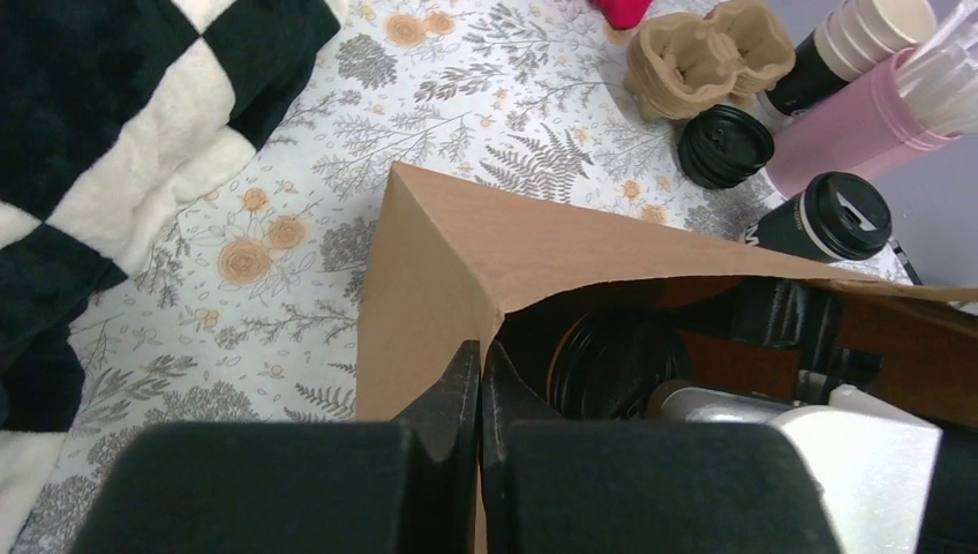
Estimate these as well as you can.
Would the gripper, opening to 0.06 metres, be too small for the black lid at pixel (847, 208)?
(A) No (B) Yes
(B)
Tell me the move, in the camera's own directions (left/right, up/down, forward/back), that brings the black lid at pixel (847, 208) to where the pink cup at pixel (860, 135) is.
(A) right: 0.048 metres, then down: 0.082 metres, then forward: 0.046 metres (B) left: 0.048 metres, then up: 0.082 metres, then forward: 0.046 metres (C) left: 0.048 metres, then down: 0.082 metres, then forward: 0.046 metres (D) right: 0.048 metres, then up: 0.082 metres, then forward: 0.046 metres
(D)
